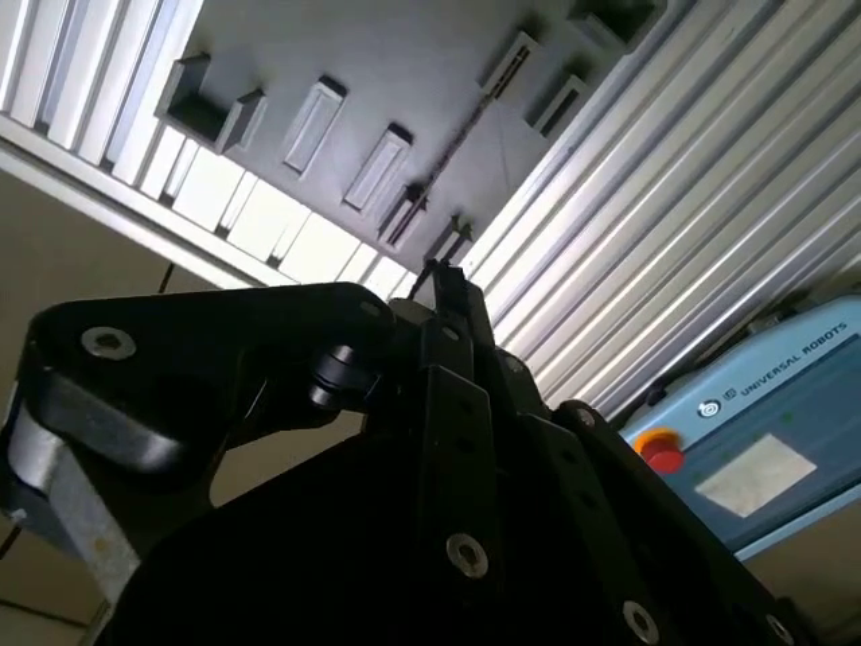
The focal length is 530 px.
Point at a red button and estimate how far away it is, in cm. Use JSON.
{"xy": [662, 454], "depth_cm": 39.2}
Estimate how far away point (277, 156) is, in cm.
32.1
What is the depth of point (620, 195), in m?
0.350
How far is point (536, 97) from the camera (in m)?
0.311
